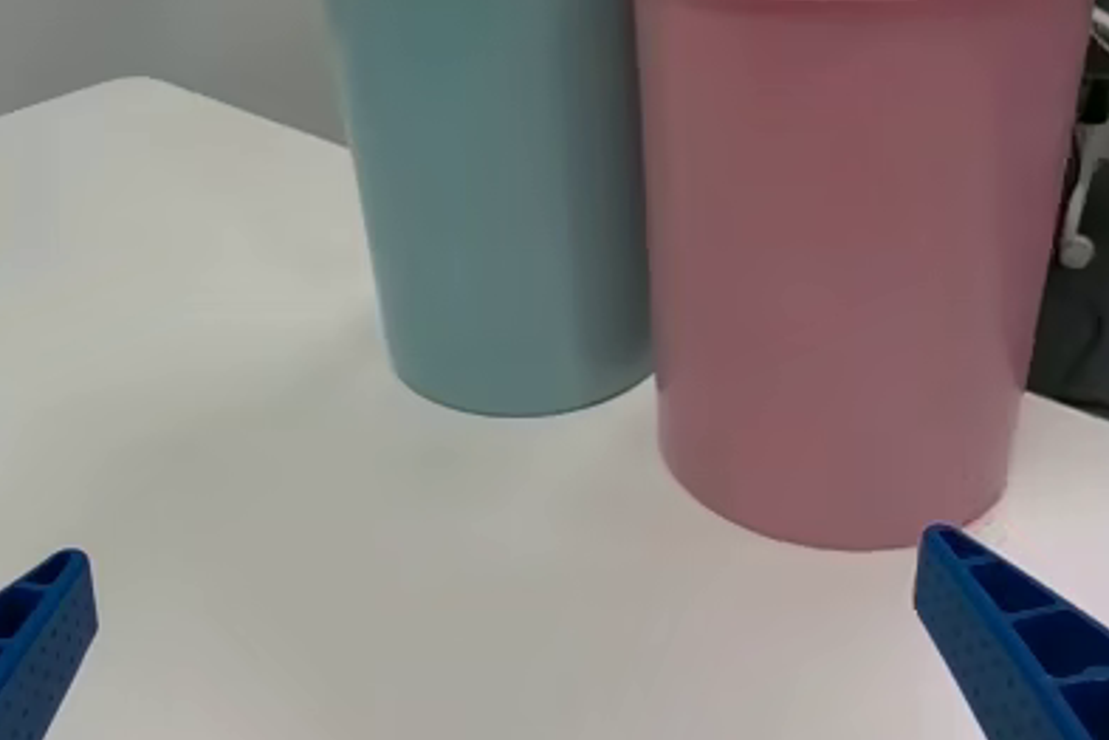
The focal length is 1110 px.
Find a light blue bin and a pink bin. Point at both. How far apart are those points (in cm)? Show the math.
Light blue bin: at (489, 83), depth: about 44.3 cm
Pink bin: at (856, 165), depth: about 35.0 cm
Gap in the image plane: about 12.3 cm
Depth gap = 44.3 - 35.0 = 9.3 cm
Distance = sqrt(gap in the image plane^2 + depth gap^2) = sqrt(12.3^2 + 9.3^2) = 15.4 cm
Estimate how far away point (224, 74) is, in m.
1.712
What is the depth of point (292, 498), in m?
0.487
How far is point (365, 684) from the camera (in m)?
0.393
